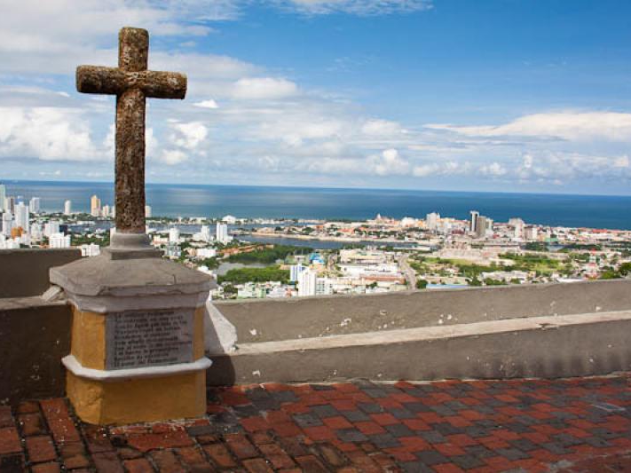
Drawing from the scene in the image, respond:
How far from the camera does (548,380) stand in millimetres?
6613

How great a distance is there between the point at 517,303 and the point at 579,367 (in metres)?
0.90

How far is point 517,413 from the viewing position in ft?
17.8

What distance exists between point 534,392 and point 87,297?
160 inches

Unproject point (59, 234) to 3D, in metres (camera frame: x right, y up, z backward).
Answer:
(-3.43, 0.02, -8.86)

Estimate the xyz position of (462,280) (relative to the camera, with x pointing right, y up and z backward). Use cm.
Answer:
(266, -80, -1204)

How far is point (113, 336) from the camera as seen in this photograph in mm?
4323

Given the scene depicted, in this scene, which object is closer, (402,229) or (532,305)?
(532,305)

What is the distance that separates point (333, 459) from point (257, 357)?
1.47 meters

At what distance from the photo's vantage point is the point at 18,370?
177 inches

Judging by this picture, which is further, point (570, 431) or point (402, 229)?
point (402, 229)

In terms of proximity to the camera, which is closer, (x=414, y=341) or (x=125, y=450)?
(x=125, y=450)

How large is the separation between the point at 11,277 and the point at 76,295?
74.3 inches

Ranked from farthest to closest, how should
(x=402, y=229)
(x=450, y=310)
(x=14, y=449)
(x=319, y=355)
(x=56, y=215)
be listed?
(x=402, y=229)
(x=56, y=215)
(x=450, y=310)
(x=319, y=355)
(x=14, y=449)

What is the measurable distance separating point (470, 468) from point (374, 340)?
188cm

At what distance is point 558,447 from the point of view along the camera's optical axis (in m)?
4.70

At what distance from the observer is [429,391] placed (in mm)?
5772

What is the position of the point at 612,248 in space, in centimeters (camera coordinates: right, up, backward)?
(1052, -44, -2362)

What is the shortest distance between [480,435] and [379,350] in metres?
1.31

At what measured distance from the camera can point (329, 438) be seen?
4.46 meters

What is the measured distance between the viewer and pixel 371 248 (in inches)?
961

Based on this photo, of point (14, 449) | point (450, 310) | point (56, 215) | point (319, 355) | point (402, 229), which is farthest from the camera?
point (402, 229)

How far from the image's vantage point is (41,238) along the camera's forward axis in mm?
10037
